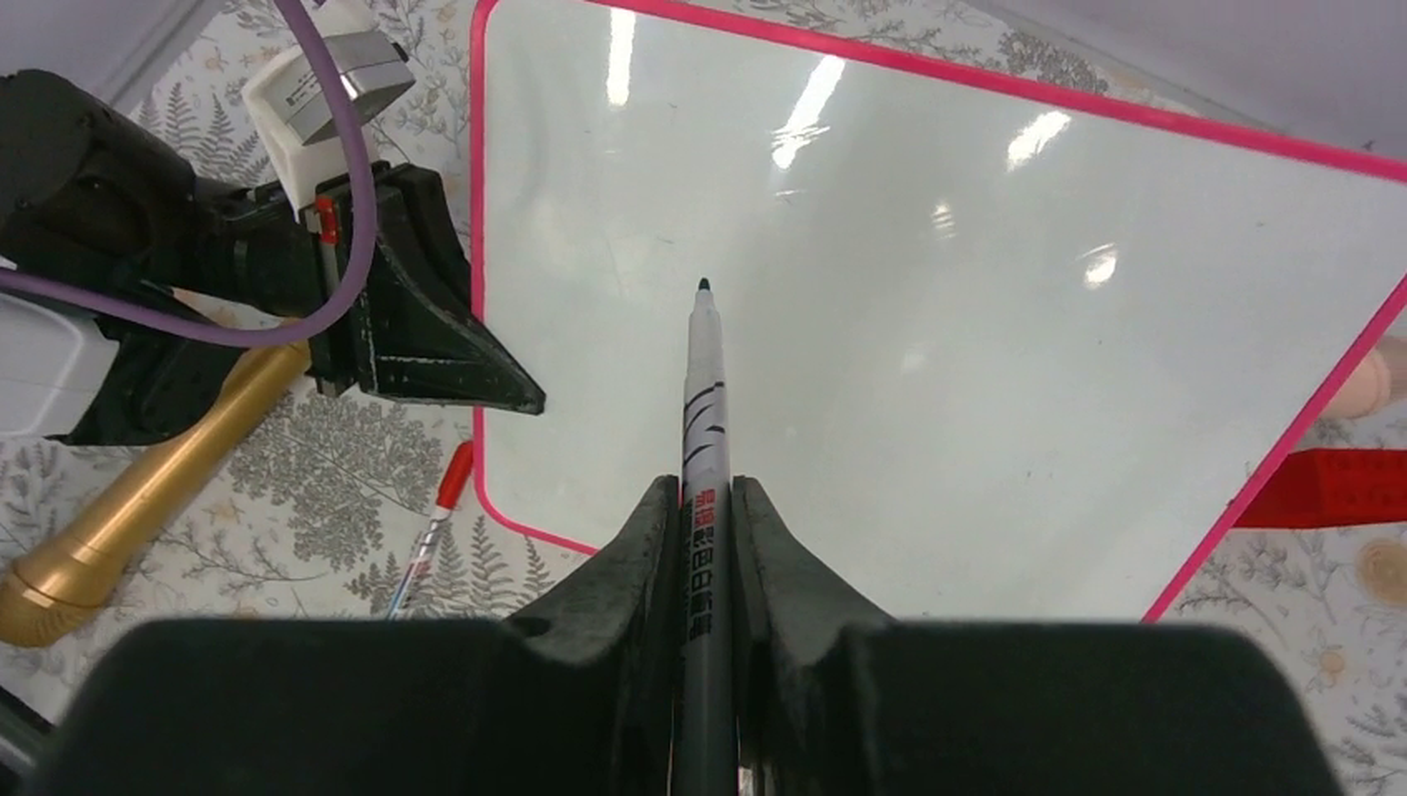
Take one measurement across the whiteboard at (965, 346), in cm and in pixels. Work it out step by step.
Actual size ≈ 35.2 cm
Endpoints: (474, 242), (1310, 420)
Size in the image = √((1310 - 474)² + (420 - 242)²) = 855 px
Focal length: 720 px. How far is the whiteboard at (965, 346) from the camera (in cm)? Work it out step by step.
Distance from the camera = focal length · actual size / size in the image = 720 · 35.2 / 855 = 29.6 cm
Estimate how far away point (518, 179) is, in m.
0.304
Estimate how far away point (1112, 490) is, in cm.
30.9
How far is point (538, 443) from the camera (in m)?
0.374
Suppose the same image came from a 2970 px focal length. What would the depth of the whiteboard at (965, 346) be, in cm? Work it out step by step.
Distance from the camera = focal length · actual size / size in the image = 2970 · 35.2 / 855 = 122.3 cm
